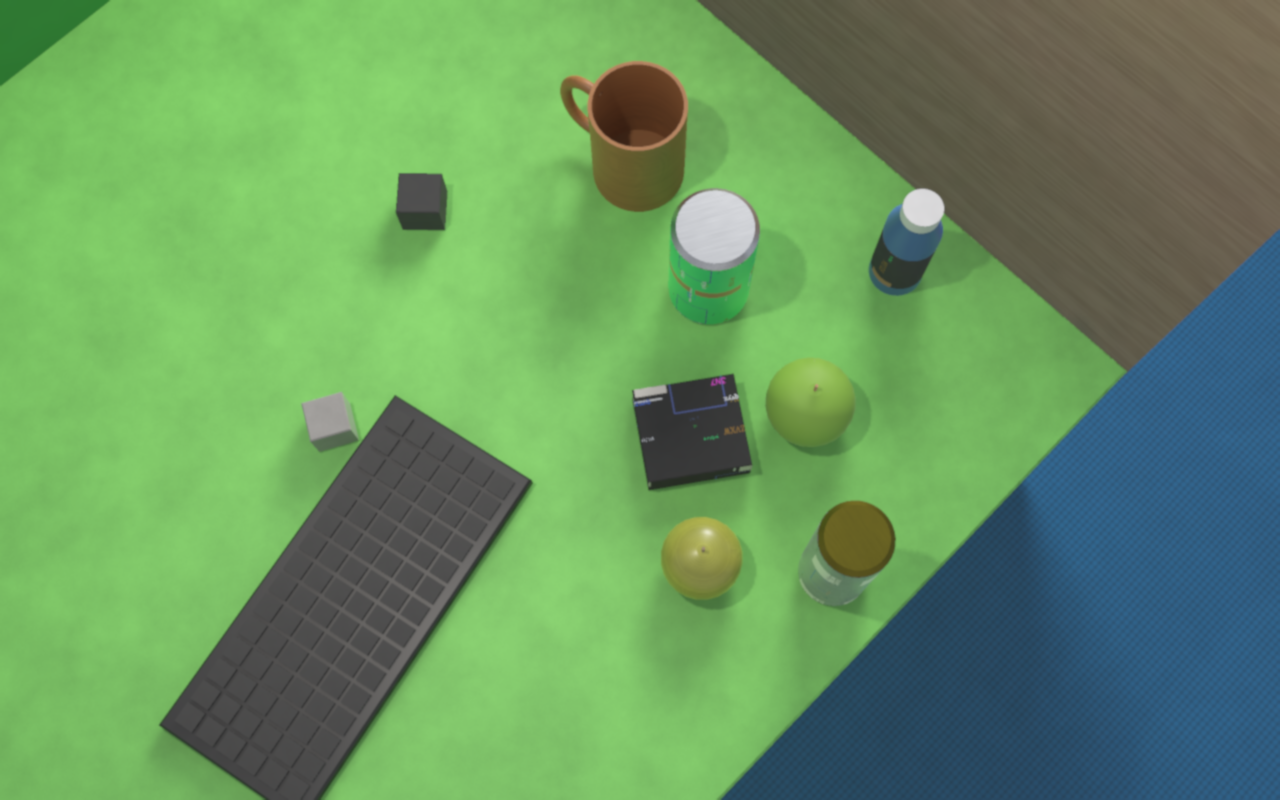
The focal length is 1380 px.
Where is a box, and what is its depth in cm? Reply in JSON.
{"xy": [691, 432], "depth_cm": 106.1}
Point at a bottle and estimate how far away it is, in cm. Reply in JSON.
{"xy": [907, 243], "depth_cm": 103.5}
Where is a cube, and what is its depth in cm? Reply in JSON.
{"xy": [330, 421], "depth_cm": 106.1}
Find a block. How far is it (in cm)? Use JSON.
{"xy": [421, 201], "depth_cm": 111.1}
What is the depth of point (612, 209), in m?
1.147
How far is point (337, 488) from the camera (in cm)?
106.4
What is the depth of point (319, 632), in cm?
102.8
